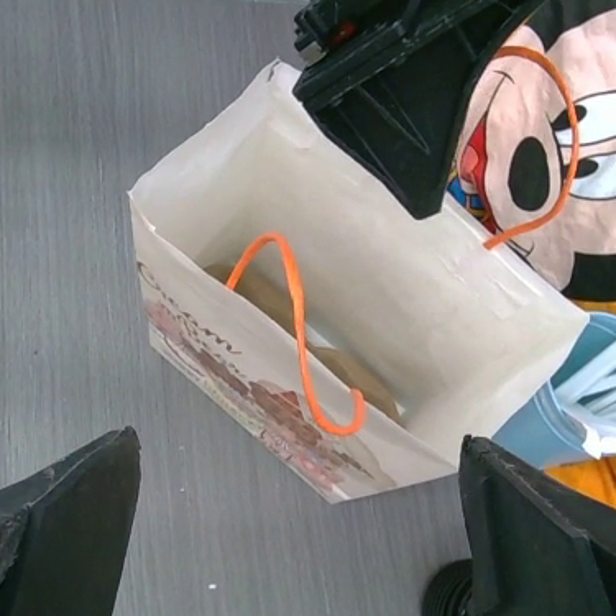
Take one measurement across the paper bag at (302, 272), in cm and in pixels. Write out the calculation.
Physical size ≈ 21.4 cm
Opposite edges: (169, 156), (488, 435)
Apparent size = √((488 - 169)² + (435 - 156)²) = 424 px
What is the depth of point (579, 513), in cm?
9.5
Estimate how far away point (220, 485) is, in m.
0.534
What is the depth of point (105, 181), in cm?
58.4
